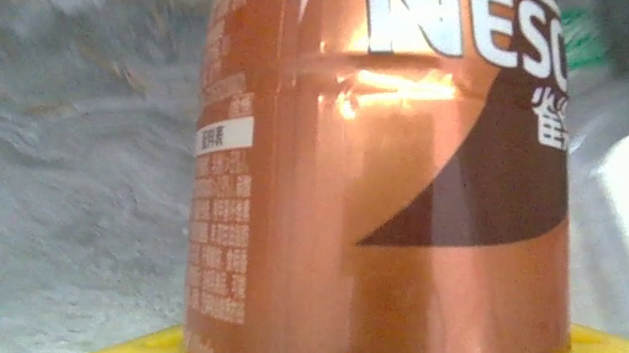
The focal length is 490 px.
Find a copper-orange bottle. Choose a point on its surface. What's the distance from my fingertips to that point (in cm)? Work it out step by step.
Where the fingertips would meet: pixel (366, 347), depth ≈ 9.3 cm
Copper-orange bottle: pixel (391, 177), depth ≈ 5.8 cm
Ahead = object depth − fingertip depth = 5.8 − 9.3 = -3.5 cm
Right of the fingertips ≈ 0.2 cm
Down from the fingertips ≈ -3.4 cm
Total distance = √(ahead² + right² + down²) = √((-3.5)² + 0.2² + (-3.4)²) = 4.9 cm
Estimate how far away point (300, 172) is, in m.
0.058
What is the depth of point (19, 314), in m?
0.139
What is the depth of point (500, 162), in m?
0.060
